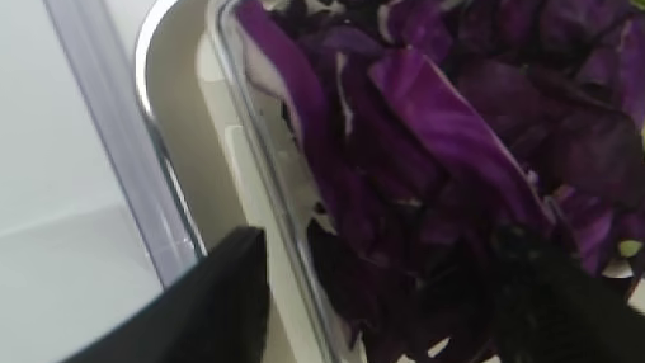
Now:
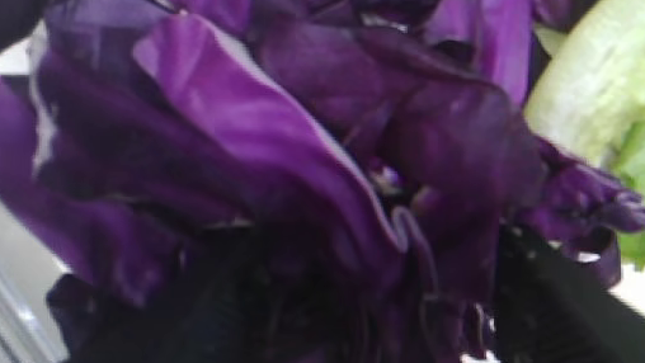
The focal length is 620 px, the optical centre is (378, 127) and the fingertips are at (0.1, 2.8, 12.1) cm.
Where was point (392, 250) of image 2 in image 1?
[545, 222]
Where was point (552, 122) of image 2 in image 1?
out of view
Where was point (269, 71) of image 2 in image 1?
[463, 92]
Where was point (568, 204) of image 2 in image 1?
out of view
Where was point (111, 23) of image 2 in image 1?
[356, 50]
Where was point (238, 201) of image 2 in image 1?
[414, 186]
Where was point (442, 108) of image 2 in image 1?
[586, 129]
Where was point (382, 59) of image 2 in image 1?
[545, 91]
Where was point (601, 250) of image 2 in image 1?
out of view
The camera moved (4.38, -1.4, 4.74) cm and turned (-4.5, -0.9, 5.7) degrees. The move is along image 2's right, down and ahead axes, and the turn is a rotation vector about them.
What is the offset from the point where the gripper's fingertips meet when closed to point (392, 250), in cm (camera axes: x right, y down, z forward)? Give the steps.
In image 1: (545, 222)
Lens distortion: small
With the camera's turn undone = (545, 222) rotated by (4.5, 0.9, -5.7) degrees = (560, 156)
Parallax in x = 560 − 392 = 168 px
Pixels from centre = 560 − 378 = 182 px
Depth = (focal length × move right − pixels from centre × move ahead) / parallax = (620 × 4.38 − 182 × 4.74) / 168 = (2715.6 − 862.68) / 168 = 1852.92 / 168 = 11.0 cm
Right of the camera = (x − centre x) × depth / focal length = (392 − 378) × 11.0 / 620 = 0.2 cm
Down from the camera = (y − centre y) × depth / focal length = (250 − 127) × 11.0 / 620 = 2.2 cm
Offset = (right, down, depth) − fingertips = (0.2, 2.2, 11.0) − (0.1, 2.8, 12.1) = (0.1, -0.6, -1.1) cm
Between the fingers? yes
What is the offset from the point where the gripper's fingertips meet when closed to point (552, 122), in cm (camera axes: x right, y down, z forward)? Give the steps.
In image 1: out of view, so can't triangulate
Estimated depth ≈ 12.9 cm
Right of the camera = (x − centre x) × depth / focal length = (552 − 378) × 12.9 / 620 = 3.6 cm
Down from the camera = (y − centre y) × depth / focal length = (122 − 127) × 12.9 / 620 = -0.1 cm
Offset = (right, down, depth) − fingertips = (3.6, -0.1, 12.9) − (0.1, 2.8, 12.1) = (3.5, -2.9, 0.8) cm
Between the fingers? no
